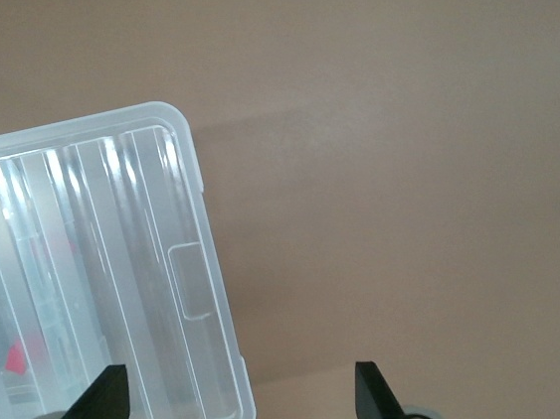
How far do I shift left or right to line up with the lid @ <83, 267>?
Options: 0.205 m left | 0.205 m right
0.205 m left
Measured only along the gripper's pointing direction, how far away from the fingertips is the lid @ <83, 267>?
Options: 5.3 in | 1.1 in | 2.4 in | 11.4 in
11.4 in
